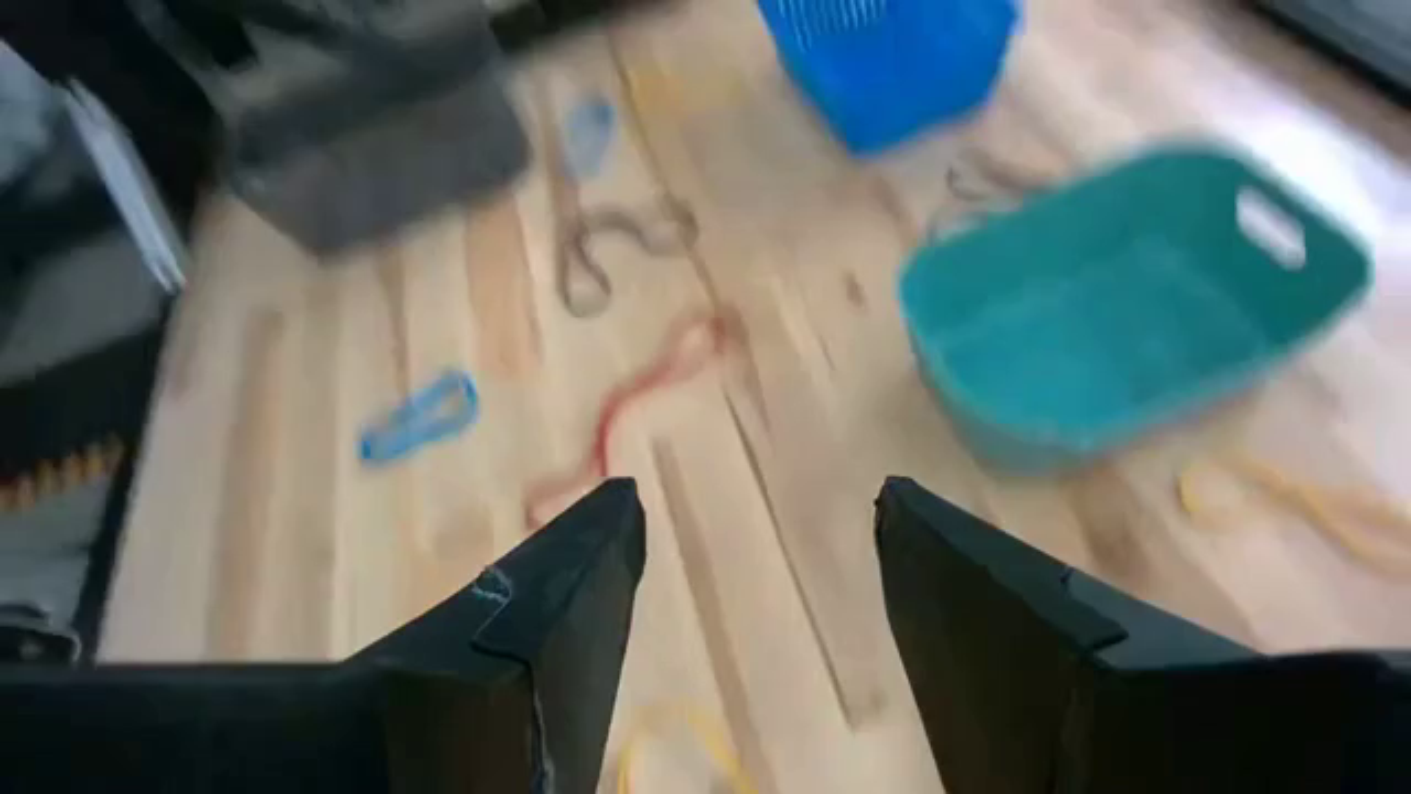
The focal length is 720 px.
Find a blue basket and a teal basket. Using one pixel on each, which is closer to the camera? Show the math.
Blue basket: pixel (878, 84), depth ≈ 37.9 cm
Teal basket: pixel (1114, 305), depth ≈ 32.8 cm
Depths: 32.8 < 37.9
Answer: teal basket
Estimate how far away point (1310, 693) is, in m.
0.041
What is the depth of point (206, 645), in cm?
36.3
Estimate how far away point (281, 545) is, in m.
0.384
